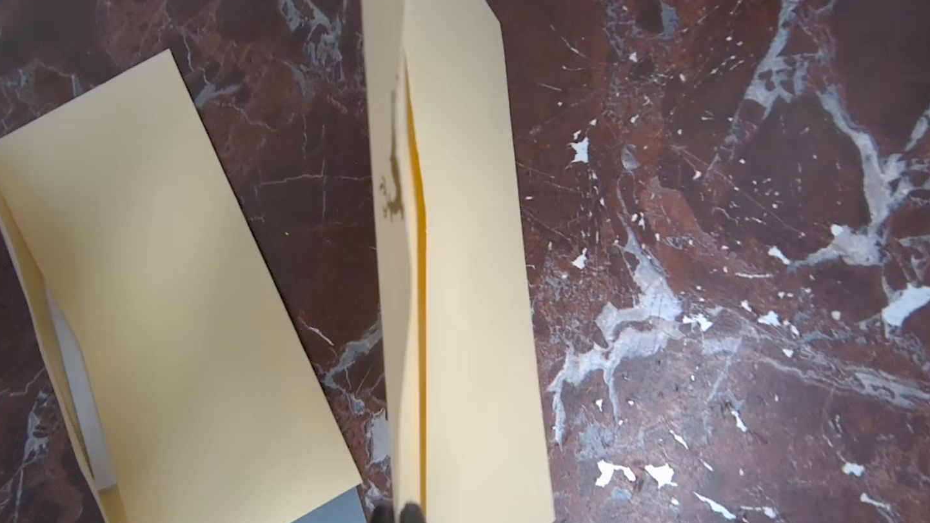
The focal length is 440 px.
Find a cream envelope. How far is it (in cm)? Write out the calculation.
Pixel: (110, 193)
Edges: (49, 374), (270, 276)
Apparent size = sqrt((270 - 49)^2 + (374 - 276)^2) = 242 px
True size ≈ 10.9 cm
Distance = focal length * true size / apparent size = 440 * 10.9 / 242 = 19.8 cm
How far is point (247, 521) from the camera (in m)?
0.194
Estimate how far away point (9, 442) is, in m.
0.204
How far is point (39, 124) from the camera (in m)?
0.219
